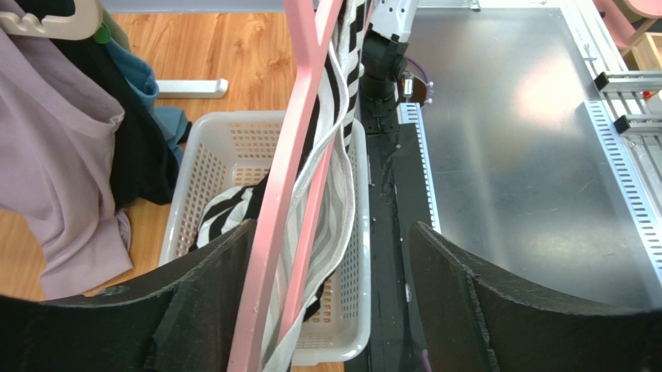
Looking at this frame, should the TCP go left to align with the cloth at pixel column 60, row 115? yes
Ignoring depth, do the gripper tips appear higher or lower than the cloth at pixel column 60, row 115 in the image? lower
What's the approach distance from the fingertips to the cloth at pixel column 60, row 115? approx. 18.2 cm
